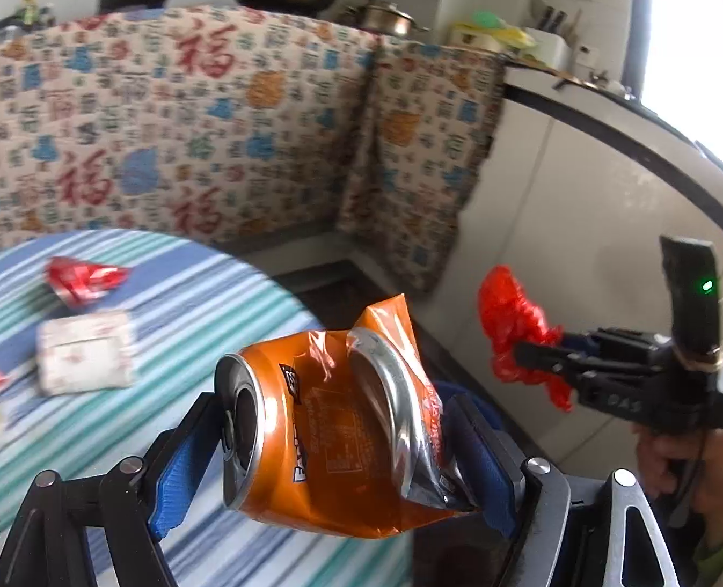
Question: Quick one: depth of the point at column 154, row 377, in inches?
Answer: about 9 inches

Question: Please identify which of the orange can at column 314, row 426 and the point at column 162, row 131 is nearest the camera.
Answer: the orange can at column 314, row 426

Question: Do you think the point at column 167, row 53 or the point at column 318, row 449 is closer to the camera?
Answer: the point at column 318, row 449

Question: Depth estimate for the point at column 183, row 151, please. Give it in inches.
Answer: about 22 inches

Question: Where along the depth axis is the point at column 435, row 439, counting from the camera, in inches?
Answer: about 4 inches

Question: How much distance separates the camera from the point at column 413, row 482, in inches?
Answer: about 3 inches

